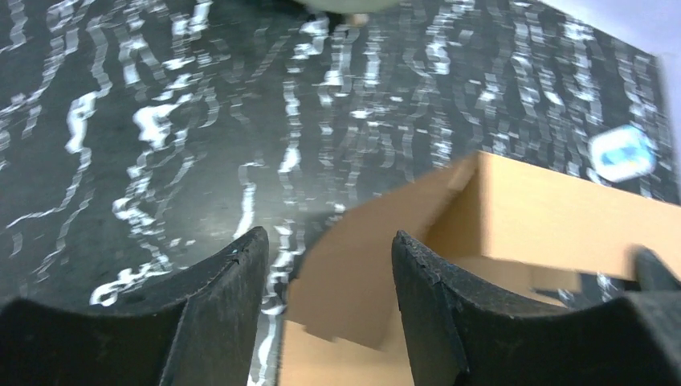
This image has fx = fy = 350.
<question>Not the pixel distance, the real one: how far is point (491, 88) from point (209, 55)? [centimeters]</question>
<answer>Estimated: 36.5 centimeters.</answer>
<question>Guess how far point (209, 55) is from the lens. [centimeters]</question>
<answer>It's roughly 33.1 centimeters from the lens.</answer>
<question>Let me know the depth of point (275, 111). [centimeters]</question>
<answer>Its depth is about 34.6 centimeters.</answer>
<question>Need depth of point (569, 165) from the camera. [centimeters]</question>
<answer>Close to 50.7 centimeters.</answer>
